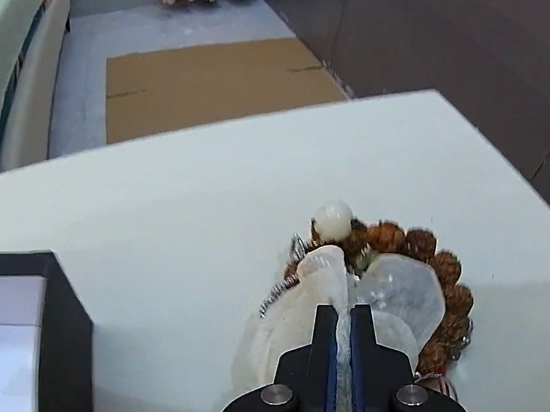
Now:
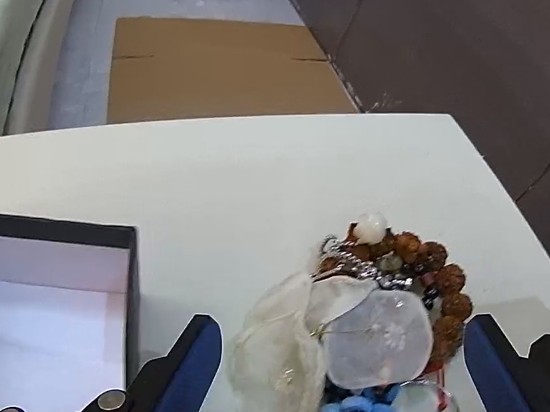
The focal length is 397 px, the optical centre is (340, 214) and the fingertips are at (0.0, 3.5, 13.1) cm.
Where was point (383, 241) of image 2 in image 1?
[353, 236]
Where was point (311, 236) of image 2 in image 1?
[281, 245]
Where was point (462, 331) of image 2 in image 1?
[464, 328]
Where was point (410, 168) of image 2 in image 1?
[393, 153]
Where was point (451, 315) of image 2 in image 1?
[446, 311]
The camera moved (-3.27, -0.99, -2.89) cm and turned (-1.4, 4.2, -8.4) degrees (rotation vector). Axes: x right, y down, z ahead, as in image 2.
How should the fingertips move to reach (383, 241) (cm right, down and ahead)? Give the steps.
Same point in image 1: (353, 236)
Lens distortion: small
With the camera's turn undone = (353, 236) rotated by (1.4, -4.2, 8.4) degrees = (321, 226)
Parallax in x = 321 − 383 = -62 px
Pixels from centre = 321 − 340 = -19 px
Depth = (focal length × move right − pixels from centre × move ahead) ÷ parallax = (397 × (-3.27) − (-19) × (-2.89)) ÷ (-62) = (-1298.19 − 54.91) ÷ (-62) = -1353.1 ÷ (-62) = 21.8 cm
Right of the camera = (x − centre x) × depth ÷ focal length = (383 − 340) × 21.8 ÷ 397 = 2.4 cm
Down from the camera = (y − centre y) × depth ÷ focal length = (241 − 214) × 21.8 ÷ 397 = 1.5 cm
Offset = (right, down, depth) − fingertips = (2.4, 1.5, 21.8) − (0.0, 3.5, 13.1) = (2.4, -2.0, 8.7) cm
Between the fingers? no
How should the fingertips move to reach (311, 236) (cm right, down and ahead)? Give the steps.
Same point in image 1: (281, 245)
Lens distortion: small
With the camera's turn undone = (281, 245) rotated by (1.4, -4.2, 8.4) degrees = (248, 224)
Parallax in x = 248 − 311 = -63 px
Pixels from centre = 248 − 340 = -92 px
Depth = (focal length × move right − pixels from centre × move ahead) ÷ parallax = (397 × (-3.27) − (-92) × (-2.89)) ÷ (-63) = (-1298.19 − 265.88) ÷ (-63) = -1564.07 ÷ (-63) = 24.8 cm
Right of the camera = (x − centre x) × depth ÷ focal length = (311 − 340) × 24.8 ÷ 397 = -1.8 cm
Down from the camera = (y − centre y) × depth ÷ focal length = (236 − 214) × 24.8 ÷ 397 = 1.4 cm
Offset = (right, down, depth) − fingertips = (-1.8, 1.4, 24.8) − (0.0, 3.5, 13.1) = (-1.8, -2.1, 11.7) cm
Between the fingers? no
